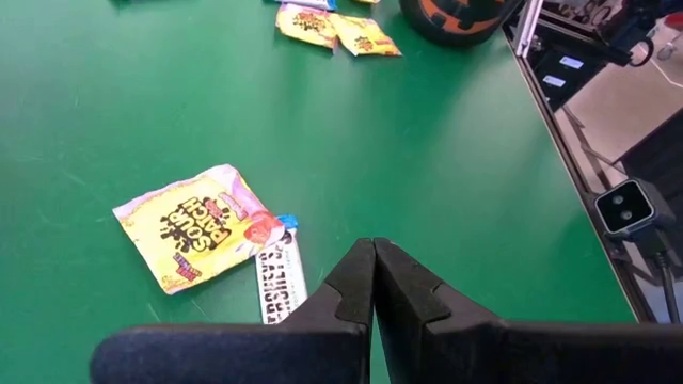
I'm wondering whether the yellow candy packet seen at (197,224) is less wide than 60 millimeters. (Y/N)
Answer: N
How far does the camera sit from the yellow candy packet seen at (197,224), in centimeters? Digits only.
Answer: 21.5
